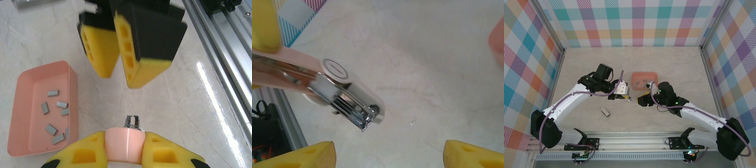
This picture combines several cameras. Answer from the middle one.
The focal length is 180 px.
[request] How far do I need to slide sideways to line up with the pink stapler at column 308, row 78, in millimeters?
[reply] It's 54 millimeters left.
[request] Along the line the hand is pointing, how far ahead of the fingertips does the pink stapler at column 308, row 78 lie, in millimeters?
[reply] The pink stapler at column 308, row 78: 45 millimeters.
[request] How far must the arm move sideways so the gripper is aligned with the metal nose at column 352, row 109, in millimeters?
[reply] 26 millimeters left or so.
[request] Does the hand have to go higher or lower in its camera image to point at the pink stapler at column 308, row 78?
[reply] That's a move up.
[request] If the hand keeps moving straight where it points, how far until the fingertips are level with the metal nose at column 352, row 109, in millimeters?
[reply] About 44 millimeters, forward only.
